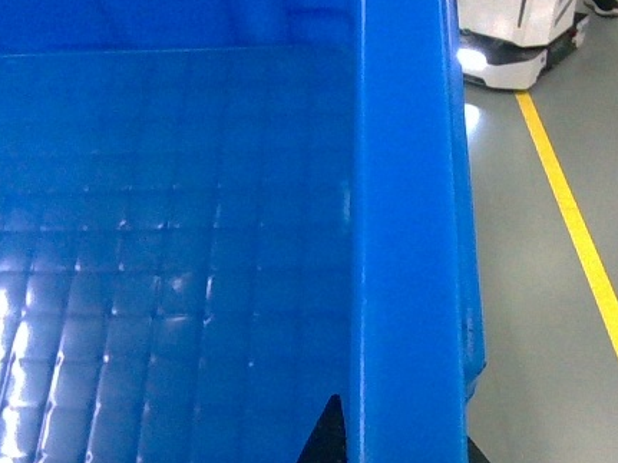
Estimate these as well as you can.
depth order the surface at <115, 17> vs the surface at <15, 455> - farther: The surface at <115, 17>.
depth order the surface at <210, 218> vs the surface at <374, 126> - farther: The surface at <210, 218>.
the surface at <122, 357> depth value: 0.249 m.
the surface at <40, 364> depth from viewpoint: 0.252 m.
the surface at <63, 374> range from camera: 0.249 m.
